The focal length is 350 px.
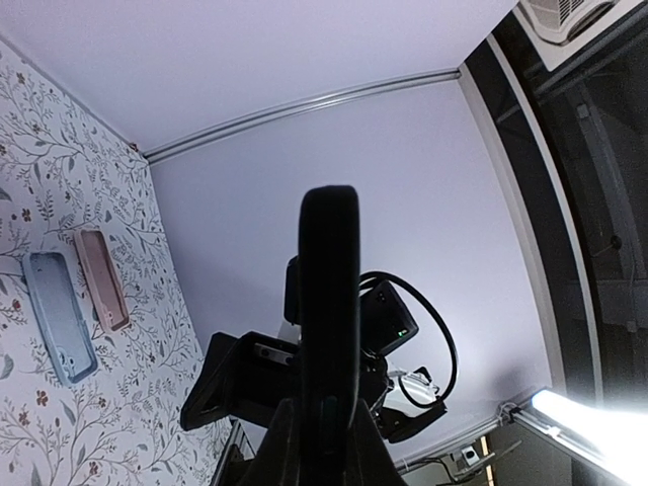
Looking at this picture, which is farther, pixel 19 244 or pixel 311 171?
pixel 311 171

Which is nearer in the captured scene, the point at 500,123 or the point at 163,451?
the point at 163,451

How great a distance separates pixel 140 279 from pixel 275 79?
51.6 centimetres

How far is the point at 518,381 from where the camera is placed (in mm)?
875

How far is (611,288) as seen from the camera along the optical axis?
1.818 metres

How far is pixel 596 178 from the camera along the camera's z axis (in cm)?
183.3

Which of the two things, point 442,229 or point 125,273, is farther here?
point 442,229

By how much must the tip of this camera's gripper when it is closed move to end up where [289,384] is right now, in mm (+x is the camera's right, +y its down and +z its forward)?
(-24, 57, 148)

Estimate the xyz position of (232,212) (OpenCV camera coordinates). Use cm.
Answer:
(-22.5, -6.6, 85.5)

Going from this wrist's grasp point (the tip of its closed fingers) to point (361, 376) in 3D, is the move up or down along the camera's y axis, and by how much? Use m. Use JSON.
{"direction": "down", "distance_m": 0.042}

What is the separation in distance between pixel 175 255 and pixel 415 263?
621 mm

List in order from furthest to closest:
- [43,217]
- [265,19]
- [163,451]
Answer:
[265,19] → [163,451] → [43,217]

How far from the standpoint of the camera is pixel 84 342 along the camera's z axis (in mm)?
334

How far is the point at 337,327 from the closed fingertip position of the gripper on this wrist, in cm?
4.3

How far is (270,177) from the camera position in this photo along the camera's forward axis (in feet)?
2.863

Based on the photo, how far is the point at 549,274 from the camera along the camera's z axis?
2.317m

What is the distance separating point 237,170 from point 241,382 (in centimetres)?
70.4

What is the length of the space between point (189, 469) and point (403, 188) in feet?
2.648

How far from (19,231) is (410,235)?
32.77 inches

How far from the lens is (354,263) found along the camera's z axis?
6.7cm

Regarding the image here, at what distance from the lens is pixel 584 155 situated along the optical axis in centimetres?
188.1

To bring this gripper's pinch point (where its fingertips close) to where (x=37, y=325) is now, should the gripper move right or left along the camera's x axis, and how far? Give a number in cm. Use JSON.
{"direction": "left", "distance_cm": 29.2}

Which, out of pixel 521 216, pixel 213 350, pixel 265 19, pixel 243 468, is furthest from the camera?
pixel 521 216

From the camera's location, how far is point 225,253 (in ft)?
2.761

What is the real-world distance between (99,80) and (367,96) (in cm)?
69.3

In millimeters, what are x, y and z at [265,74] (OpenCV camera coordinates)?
(-120, -355, 686)

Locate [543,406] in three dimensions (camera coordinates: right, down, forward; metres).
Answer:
(0.578, 0.438, 0.699)
